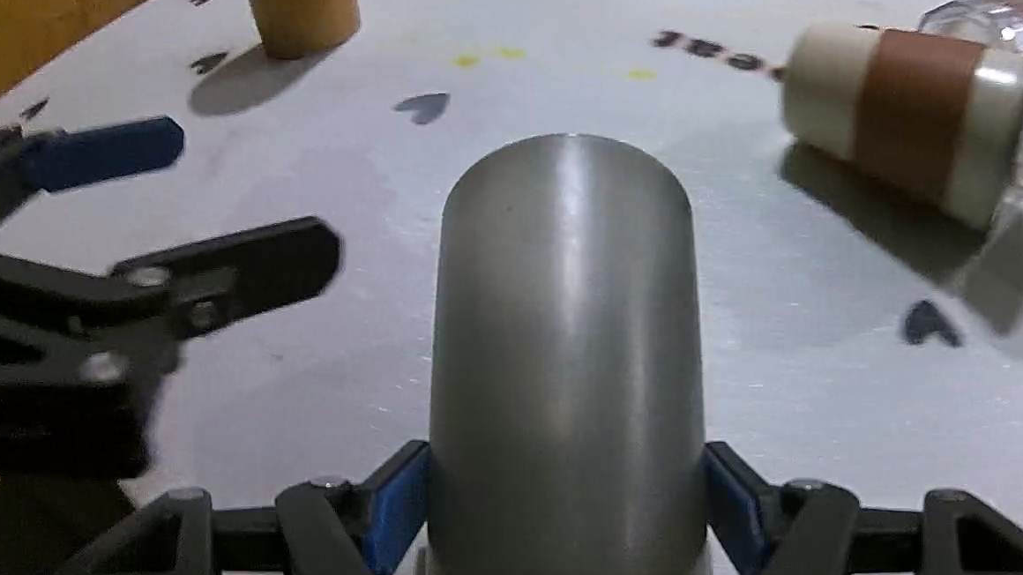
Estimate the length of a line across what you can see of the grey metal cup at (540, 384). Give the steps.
Real size ≈ 5.1 cm
Opposite edges: (431, 384), (702, 384)
Size in the image = 702 − 431 = 271 px
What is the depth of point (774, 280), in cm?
23.2
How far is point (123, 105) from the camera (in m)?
0.352
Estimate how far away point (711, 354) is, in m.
0.211
